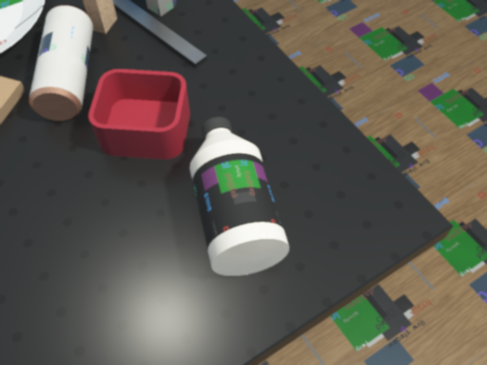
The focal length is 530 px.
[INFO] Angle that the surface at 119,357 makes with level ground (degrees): 0
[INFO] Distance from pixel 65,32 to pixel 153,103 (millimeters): 124
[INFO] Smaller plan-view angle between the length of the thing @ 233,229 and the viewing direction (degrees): 13
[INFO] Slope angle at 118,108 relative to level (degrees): 1
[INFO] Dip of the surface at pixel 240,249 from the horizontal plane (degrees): 90
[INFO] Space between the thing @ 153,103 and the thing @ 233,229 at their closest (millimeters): 21
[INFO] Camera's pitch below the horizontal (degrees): 58
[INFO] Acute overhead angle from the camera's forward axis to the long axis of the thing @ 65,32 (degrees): 3
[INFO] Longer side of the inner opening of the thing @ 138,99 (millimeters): 82
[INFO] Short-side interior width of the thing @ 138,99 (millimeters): 71
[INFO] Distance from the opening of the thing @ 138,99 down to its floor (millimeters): 43
